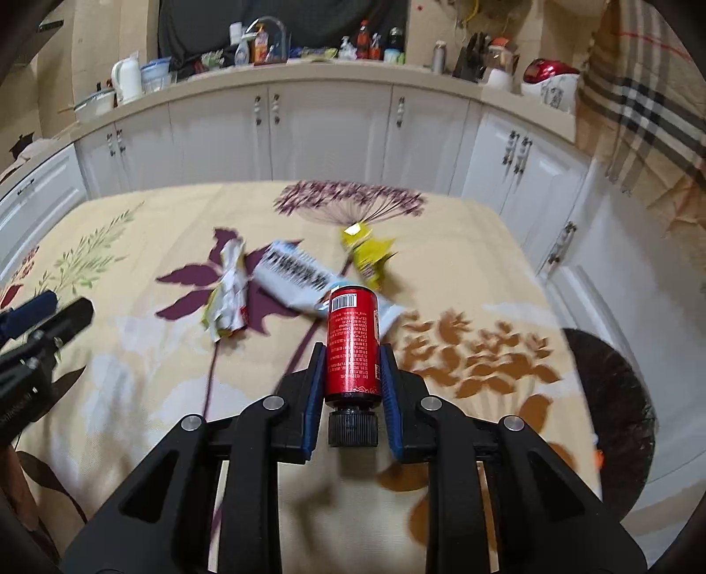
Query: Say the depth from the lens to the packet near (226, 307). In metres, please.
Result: Approx. 0.16 m
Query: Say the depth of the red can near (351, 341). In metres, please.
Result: Approx. 0.11 m
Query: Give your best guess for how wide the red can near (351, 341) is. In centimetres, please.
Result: Approx. 2 cm
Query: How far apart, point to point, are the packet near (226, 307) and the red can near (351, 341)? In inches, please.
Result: Approx. 4 in
